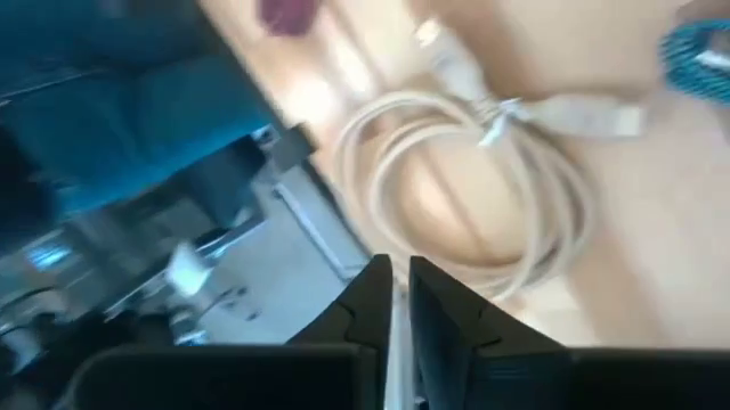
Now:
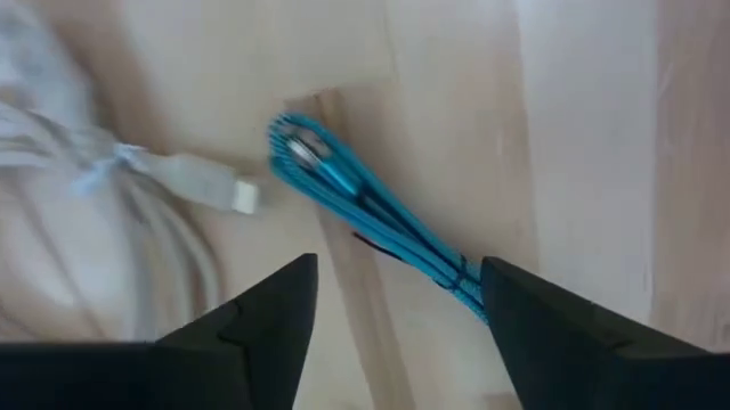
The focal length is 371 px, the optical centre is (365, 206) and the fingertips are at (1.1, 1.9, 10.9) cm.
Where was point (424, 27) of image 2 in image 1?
out of view
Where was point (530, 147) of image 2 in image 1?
out of view
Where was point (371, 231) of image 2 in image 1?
out of view
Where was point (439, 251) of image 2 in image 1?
out of view
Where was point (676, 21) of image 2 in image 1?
out of view
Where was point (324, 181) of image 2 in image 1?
out of view
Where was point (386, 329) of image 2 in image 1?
out of view
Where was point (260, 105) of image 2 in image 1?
[642, 30]
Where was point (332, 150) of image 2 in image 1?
out of view
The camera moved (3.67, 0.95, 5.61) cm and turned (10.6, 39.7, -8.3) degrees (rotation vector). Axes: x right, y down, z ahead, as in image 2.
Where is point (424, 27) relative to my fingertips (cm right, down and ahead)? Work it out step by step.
Same point in image 1: out of view, so can't triangulate
Depth by eye: about 12.7 cm
Right of the camera = (x - centre x) * depth / focal length = (424 - 365) * 12.7 / 371 = 2.0 cm
Down from the camera = (y - centre y) * depth / focal length = (27 - 206) * 12.7 / 371 = -6.1 cm
From the fingertips = (right, down, depth) - fingertips = (2.0, -6.1, 12.7) - (1.1, 1.9, 10.9) = (0.9, -8.0, 1.8) cm
Between the fingers? no
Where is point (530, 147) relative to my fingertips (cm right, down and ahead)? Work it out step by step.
Same point in image 1: out of view, so can't triangulate
Depth by eye: about 13.8 cm
Right of the camera = (x - centre x) * depth / focal length = (530 - 365) * 13.8 / 371 = 6.1 cm
Down from the camera = (y - centre y) * depth / focal length = (147 - 206) * 13.8 / 371 = -2.2 cm
From the fingertips = (right, down, depth) - fingertips = (6.1, -2.2, 13.8) - (1.1, 1.9, 10.9) = (5.0, -4.1, 2.9) cm
Between the fingers? no
